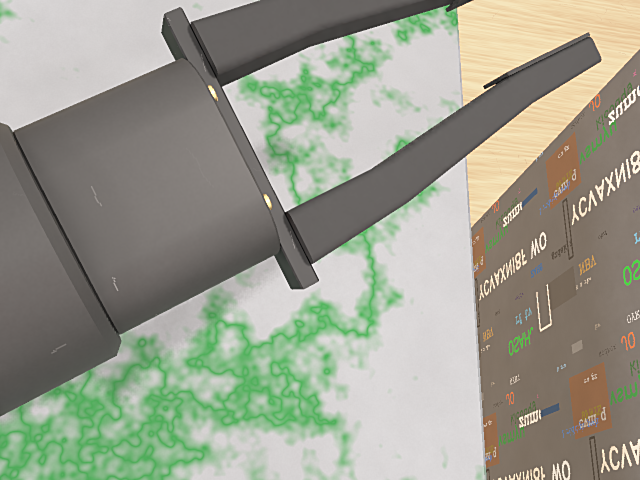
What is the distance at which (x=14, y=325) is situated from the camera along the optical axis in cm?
18.8

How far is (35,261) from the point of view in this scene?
0.187m

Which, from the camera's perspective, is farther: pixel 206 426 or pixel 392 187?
pixel 206 426

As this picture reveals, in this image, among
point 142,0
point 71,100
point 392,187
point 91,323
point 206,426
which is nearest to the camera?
point 91,323

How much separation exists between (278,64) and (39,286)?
29.4cm

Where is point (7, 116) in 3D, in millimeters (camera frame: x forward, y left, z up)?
(409, 162, 64)

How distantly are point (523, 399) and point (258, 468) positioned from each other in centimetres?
43.5

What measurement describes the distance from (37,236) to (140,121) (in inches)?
1.73

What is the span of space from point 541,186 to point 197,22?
576 millimetres

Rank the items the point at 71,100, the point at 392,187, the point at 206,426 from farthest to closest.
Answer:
1. the point at 71,100
2. the point at 206,426
3. the point at 392,187

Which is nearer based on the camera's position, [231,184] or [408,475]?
[231,184]

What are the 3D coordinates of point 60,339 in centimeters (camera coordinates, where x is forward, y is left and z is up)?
(19.6, 6.4, -2.5)

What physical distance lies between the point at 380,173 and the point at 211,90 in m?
0.056

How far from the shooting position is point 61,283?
0.190m

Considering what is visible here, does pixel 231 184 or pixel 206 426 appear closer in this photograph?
pixel 231 184

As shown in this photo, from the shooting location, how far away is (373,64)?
0.470m

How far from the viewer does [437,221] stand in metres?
0.437

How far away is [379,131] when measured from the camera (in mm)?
452

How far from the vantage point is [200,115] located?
0.215 meters

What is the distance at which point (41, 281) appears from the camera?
18.8 cm

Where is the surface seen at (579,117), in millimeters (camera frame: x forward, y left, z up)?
(687, -226, 107)

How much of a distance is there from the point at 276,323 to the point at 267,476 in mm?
74

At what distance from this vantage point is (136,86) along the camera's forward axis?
21.8cm
